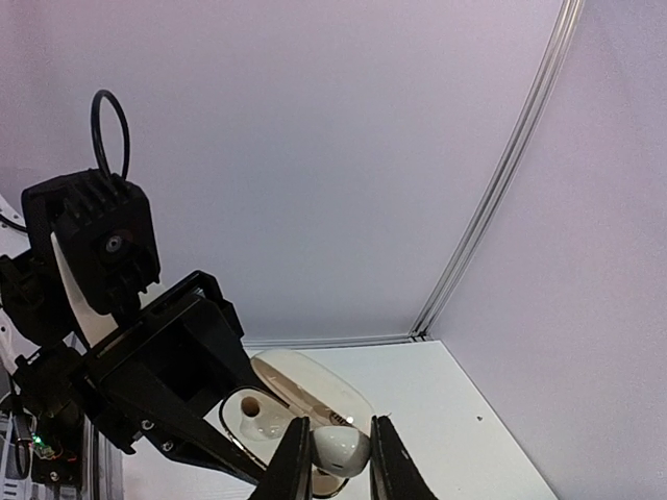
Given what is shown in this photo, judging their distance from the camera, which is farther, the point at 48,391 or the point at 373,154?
the point at 373,154

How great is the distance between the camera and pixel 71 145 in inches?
15.05

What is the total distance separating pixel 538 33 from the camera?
0.551 metres

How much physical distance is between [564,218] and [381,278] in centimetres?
39.4

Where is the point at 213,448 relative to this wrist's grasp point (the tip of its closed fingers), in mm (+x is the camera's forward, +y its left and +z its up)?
(23, 48, -24)

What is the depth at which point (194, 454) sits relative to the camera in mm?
139

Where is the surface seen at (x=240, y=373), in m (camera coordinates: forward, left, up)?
(0.141, 0.040, -0.053)

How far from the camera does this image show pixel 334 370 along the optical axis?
643mm

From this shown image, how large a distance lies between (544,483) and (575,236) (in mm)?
482

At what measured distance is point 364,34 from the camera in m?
0.458

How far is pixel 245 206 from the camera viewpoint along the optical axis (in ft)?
1.779

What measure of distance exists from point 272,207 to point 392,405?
41.2 cm

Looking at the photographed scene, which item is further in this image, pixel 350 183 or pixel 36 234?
pixel 350 183

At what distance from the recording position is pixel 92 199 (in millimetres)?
100

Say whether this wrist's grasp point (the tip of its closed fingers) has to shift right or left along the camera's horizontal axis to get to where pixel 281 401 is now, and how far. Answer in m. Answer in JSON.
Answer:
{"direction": "left", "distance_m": 0.020}

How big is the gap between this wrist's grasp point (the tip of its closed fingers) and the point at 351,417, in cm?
1.6

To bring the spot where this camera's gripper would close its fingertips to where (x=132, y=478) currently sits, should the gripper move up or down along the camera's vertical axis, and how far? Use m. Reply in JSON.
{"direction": "down", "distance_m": 0.238}

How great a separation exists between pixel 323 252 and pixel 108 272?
539 millimetres

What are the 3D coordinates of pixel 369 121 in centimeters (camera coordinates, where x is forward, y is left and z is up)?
(54.1, -5.5, 20.4)

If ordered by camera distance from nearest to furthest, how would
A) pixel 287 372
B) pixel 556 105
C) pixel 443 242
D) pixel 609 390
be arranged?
pixel 287 372 < pixel 609 390 < pixel 556 105 < pixel 443 242

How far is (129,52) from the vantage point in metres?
0.354

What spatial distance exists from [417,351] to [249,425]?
2.345 ft

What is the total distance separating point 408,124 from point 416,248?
272 millimetres

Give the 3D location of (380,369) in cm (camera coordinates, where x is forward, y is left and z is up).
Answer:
(68.7, -9.3, -24.2)

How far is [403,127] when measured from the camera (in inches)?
22.43

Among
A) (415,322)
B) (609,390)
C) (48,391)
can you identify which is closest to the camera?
(48,391)

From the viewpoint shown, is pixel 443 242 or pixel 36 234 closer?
pixel 36 234
